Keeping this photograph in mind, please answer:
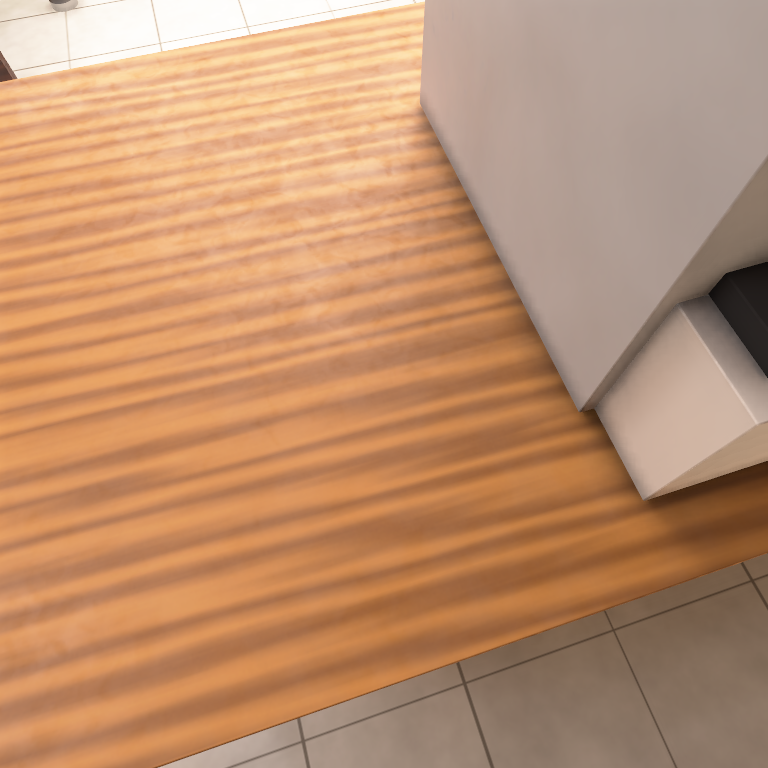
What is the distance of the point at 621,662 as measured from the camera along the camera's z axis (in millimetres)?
1361

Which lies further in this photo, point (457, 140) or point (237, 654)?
point (457, 140)

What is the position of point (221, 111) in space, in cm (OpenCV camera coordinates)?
(-27.3, -45.7, 93.2)

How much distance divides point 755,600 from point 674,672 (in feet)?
0.968

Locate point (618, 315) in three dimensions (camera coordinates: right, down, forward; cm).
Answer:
(22.6, -6.6, 53.6)

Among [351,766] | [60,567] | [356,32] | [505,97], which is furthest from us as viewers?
[351,766]

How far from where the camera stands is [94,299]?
758 mm

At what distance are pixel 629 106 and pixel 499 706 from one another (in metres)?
1.325

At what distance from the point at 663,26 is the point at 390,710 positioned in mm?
1398

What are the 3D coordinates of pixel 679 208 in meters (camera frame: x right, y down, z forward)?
(0.223, -0.133, 0.419)

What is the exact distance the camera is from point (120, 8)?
264.6 cm

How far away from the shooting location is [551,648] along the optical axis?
4.518ft

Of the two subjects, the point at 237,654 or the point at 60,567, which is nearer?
the point at 237,654

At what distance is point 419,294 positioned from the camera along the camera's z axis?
0.757 metres

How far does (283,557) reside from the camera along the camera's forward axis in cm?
60.0

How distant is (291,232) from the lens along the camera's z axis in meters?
0.809

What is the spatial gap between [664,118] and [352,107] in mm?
644

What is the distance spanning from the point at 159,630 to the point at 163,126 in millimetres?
773

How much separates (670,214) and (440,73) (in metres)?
0.516

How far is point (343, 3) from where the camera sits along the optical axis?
8.685ft

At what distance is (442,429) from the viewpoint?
2.186 ft

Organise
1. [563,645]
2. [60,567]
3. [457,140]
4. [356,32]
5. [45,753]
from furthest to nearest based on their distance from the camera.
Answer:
[563,645] → [356,32] → [457,140] → [60,567] → [45,753]

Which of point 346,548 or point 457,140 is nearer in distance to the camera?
point 346,548
